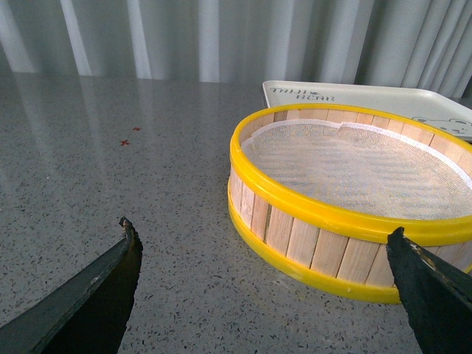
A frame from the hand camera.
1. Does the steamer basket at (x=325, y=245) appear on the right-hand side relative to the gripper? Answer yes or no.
Yes.
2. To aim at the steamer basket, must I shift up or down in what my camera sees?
Shift down, then it points at the steamer basket.
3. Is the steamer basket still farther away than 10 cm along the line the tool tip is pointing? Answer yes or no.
No.
